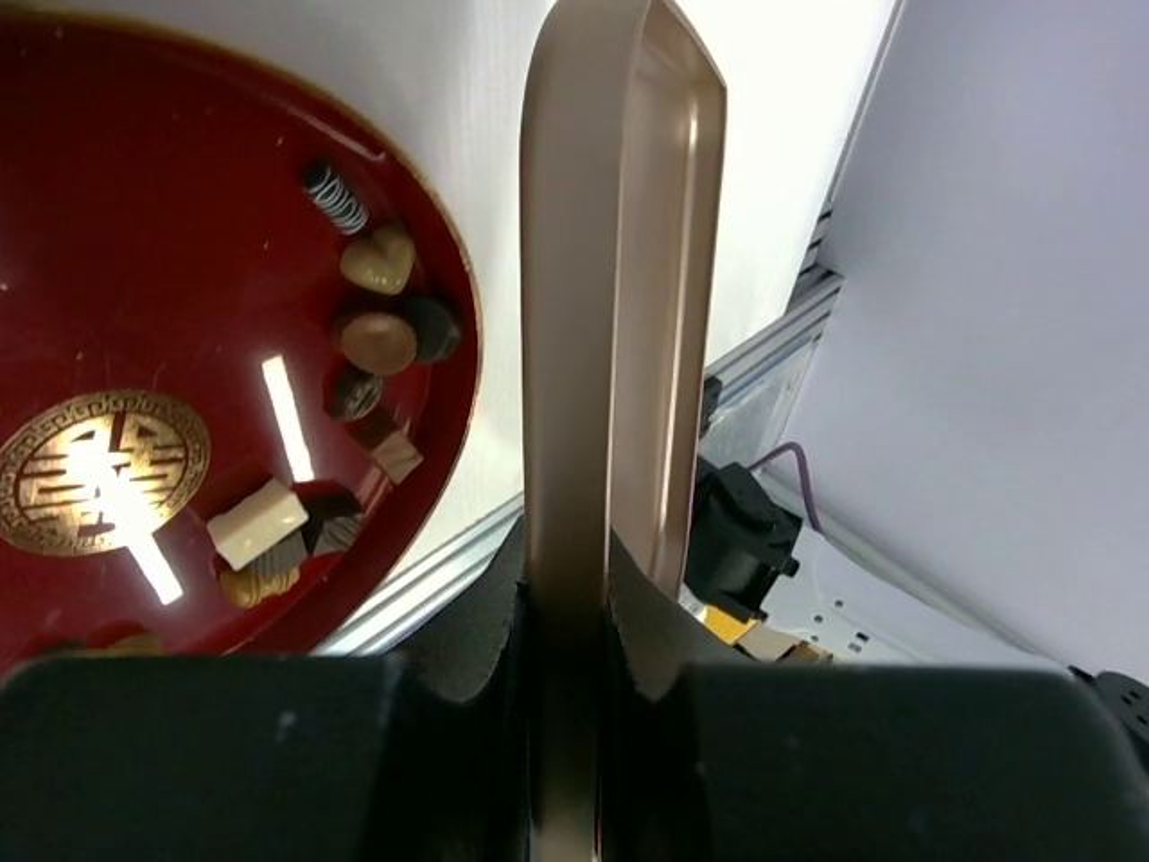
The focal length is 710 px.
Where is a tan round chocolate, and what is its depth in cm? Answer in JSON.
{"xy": [377, 340], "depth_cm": 27.9}
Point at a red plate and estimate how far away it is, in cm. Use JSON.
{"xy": [169, 255], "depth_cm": 21.7}
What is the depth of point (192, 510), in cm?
28.1
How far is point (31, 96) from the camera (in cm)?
17.1
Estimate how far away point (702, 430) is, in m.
0.641
